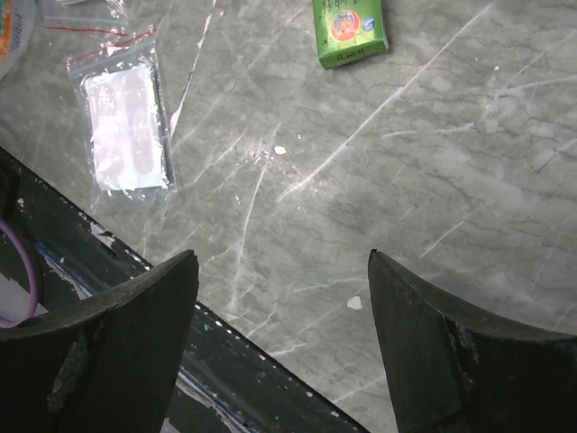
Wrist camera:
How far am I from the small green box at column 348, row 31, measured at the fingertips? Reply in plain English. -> The distance from the fingertips to the small green box at column 348, row 31 is 120 mm.
